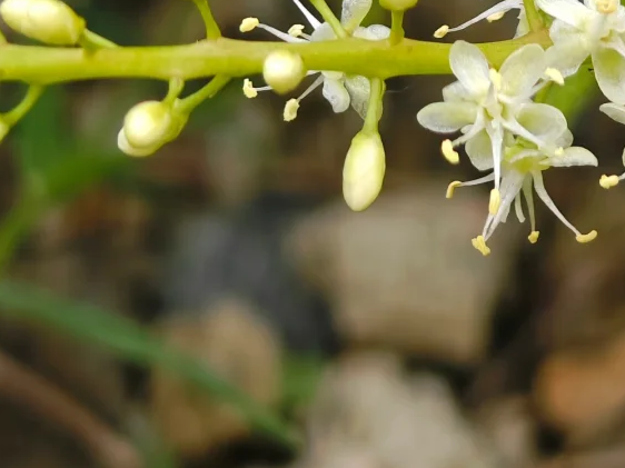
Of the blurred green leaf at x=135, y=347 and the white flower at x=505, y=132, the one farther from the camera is the blurred green leaf.
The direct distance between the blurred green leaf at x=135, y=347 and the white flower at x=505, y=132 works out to 6.1 cm.
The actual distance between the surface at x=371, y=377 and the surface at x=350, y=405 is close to 0.3 cm.
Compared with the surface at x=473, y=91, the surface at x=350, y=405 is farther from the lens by 7.3 cm.
